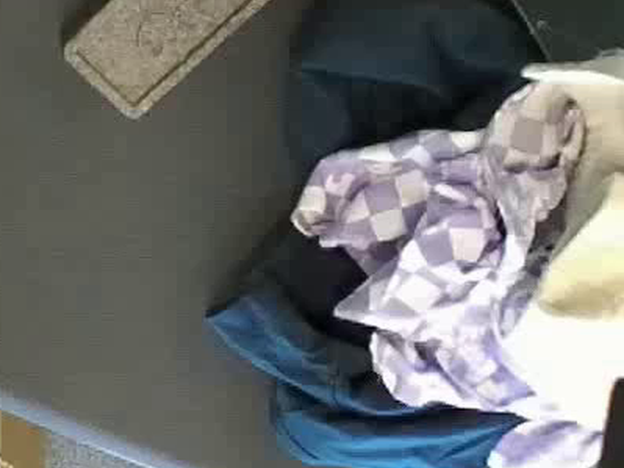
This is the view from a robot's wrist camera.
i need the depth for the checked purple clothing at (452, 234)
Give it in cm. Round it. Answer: 52
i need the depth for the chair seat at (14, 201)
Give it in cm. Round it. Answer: 55
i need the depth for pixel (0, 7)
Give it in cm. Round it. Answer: 50
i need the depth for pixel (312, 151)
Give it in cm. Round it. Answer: 56
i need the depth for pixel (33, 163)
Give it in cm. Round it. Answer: 54
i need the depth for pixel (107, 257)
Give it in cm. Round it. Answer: 58
